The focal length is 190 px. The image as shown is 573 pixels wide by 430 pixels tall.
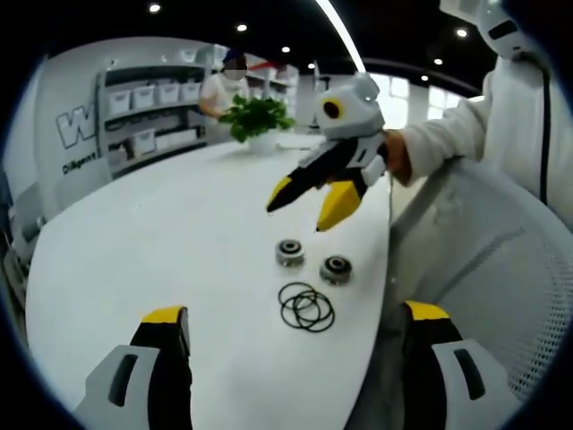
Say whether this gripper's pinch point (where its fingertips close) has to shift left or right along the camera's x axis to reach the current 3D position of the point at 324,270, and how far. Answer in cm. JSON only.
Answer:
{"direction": "right", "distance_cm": 3.8}

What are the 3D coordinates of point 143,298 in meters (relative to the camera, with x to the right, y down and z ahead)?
(-0.198, 0.104, 0.181)

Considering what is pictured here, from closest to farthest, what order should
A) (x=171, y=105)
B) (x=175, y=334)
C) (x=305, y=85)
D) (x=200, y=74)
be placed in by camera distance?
(x=175, y=334) < (x=171, y=105) < (x=200, y=74) < (x=305, y=85)

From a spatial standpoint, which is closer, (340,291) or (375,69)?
(340,291)

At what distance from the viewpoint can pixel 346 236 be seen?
0.322m

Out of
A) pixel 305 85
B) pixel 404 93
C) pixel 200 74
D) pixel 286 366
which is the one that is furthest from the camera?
pixel 305 85

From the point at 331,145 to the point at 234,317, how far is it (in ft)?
0.790

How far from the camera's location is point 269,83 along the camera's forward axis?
288.6cm

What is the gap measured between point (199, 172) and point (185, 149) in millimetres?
2311

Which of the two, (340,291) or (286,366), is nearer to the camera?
(286,366)

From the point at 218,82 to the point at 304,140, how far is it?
0.927 m

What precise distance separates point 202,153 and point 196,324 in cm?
106.9

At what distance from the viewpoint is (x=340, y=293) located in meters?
0.218

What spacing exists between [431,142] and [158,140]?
8.620 ft

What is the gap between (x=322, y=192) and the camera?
0.487 m

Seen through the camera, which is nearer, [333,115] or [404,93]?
[333,115]

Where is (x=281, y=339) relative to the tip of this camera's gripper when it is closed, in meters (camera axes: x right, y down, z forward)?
(-0.014, 0.062, 0.049)

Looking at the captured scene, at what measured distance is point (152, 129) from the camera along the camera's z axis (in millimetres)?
1615

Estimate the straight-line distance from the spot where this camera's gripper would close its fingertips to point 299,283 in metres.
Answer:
0.118

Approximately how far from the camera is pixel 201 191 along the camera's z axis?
1.598 feet

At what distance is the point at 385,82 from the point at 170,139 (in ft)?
16.210

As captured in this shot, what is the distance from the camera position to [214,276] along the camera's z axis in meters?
0.234

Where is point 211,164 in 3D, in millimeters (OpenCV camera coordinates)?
(-351, -246, 758)

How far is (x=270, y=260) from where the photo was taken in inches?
10.56

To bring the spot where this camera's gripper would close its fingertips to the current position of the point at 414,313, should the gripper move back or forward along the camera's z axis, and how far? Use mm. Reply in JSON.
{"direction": "back", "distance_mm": 38}

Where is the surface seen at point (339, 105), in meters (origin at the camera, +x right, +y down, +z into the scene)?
(0.055, -0.132, 0.184)

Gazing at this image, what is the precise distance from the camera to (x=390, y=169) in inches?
10.01
